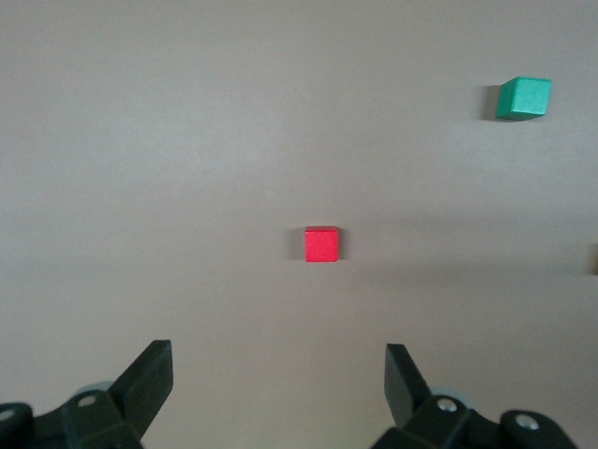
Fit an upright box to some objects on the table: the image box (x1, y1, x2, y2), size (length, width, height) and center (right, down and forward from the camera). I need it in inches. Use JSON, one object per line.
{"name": "teal cube", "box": [496, 77, 551, 121], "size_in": [2.3, 2.2, 1.9], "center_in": [12.9, -7.2, 21.1]}

